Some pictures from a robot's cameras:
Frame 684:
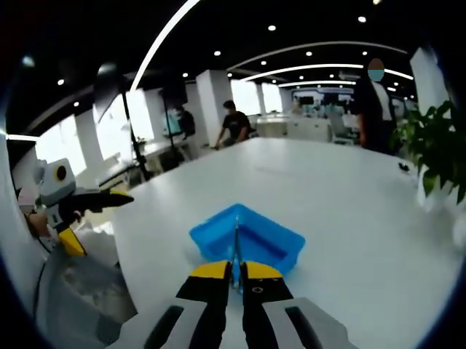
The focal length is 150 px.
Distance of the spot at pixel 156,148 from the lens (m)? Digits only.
2.20
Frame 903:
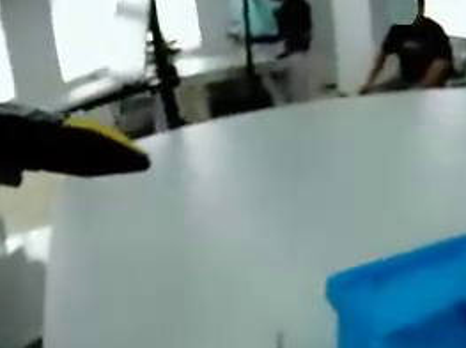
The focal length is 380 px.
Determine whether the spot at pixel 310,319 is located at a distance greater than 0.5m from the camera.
no
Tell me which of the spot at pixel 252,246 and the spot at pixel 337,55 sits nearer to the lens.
spot at pixel 252,246
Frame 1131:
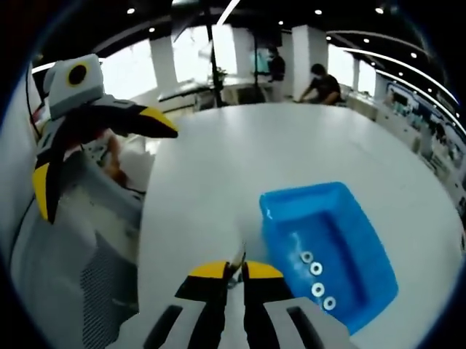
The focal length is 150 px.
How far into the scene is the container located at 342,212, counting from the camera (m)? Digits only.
0.17
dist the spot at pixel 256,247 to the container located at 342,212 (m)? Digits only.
0.13
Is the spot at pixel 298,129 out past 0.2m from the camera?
yes
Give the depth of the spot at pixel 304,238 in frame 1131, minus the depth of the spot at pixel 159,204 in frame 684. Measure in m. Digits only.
-0.31
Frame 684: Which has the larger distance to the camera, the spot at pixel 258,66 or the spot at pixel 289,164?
spot at pixel 258,66
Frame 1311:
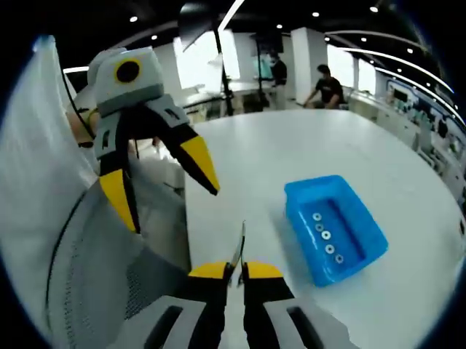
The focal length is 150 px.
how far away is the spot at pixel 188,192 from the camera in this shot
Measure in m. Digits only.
0.33
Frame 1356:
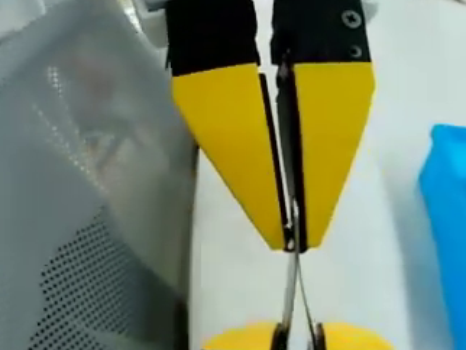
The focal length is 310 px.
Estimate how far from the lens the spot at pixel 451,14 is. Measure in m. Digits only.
0.50
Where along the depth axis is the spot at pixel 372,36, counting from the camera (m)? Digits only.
0.39
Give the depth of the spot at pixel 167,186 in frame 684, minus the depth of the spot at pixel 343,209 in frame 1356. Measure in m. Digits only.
0.42
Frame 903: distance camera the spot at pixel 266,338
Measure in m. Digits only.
0.21
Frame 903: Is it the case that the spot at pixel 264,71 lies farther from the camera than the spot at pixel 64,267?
yes
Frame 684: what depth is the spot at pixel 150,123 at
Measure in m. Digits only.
3.49
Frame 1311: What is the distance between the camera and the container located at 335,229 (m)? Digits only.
0.22
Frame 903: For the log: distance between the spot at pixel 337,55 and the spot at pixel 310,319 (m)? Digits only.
4.32
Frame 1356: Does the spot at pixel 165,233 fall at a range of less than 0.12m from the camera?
no
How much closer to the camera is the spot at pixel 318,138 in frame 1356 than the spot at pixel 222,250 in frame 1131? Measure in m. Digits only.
0.11
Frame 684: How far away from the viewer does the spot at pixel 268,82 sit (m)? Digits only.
5.27
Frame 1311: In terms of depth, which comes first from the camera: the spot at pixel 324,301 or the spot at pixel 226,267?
spot at pixel 226,267
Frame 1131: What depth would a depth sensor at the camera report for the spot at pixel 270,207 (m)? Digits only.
0.17
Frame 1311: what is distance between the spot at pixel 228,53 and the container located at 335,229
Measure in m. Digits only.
4.41
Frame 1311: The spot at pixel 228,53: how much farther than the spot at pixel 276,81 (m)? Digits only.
1.12
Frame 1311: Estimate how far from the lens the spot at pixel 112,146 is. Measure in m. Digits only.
0.09
